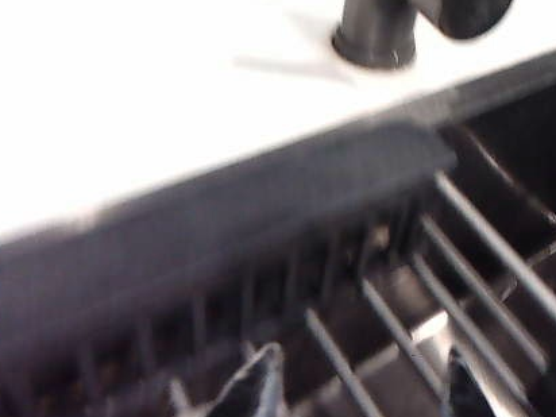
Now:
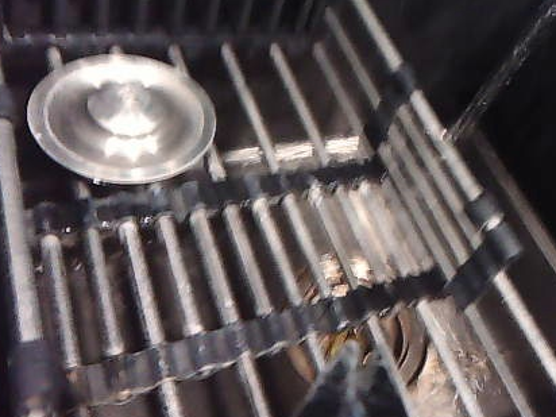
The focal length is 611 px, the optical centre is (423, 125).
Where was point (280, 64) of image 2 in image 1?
[381, 311]
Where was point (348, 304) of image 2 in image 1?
out of view
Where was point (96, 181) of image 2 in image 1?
out of view
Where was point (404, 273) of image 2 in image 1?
out of view
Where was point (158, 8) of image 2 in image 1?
[218, 317]
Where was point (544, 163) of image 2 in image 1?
out of view
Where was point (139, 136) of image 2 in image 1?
out of view
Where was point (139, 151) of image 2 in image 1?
out of view
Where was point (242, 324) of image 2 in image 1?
out of view
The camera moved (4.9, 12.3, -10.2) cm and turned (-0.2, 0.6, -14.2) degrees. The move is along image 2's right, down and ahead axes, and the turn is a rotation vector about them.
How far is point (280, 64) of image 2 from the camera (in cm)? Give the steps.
In image 1: (381, 311)
Lens distortion: small
Without the rotation = (381, 311) rotated by (0.2, -0.6, 14.2) degrees = (331, 292)
Shift in y = 292 - 64 = 228 px
Pixels from centre = 292 - 125 = 167 px
Depth = (focal length × move down - pixels from centre × move ahead) / shift = (611 × 12.3 - 167 × (-10.2)) / 228 = (7515.3 - (-1703.4)) / 228 = 9218.7 / 228 = 40.4 cm
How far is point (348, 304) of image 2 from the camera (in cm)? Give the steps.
In image 1: out of view, so can't triangulate
Depth ≈ 30.4 cm
